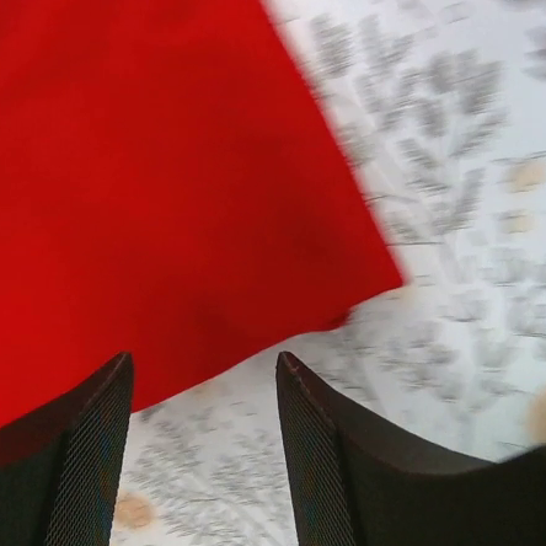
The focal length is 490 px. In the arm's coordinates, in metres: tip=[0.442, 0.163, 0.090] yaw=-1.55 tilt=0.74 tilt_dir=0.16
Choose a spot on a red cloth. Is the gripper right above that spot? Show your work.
Red cloth: pixel (75, 181)
Going straight down, the gripper lands at: (223, 324)
Offset right in the image ≈ -0.066 m
Offset up in the image ≈ 0.061 m
Image right, in the arm's axes = (cos(yaw), sin(yaw)) = (cos(-1.55), sin(-1.55)) = (0.021, -1.000)
Image up, in the arm's axes = (-sin(yaw), cos(yaw)) = (1.000, 0.021)
Move = offset right × image right + offset up × image up = -0.066 × (0.021, -1.000) + 0.061 × (1.000, 0.021) = (0.060, 0.067) m
Target = tip + move = (0.442, 0.163) + (0.060, 0.067) = (0.502, 0.230) m
Distance to move = √(0.060² + 0.067²) = 0.090 m
Lined up (within 0.02 m)? 0.090 ≥ 0.02, so no
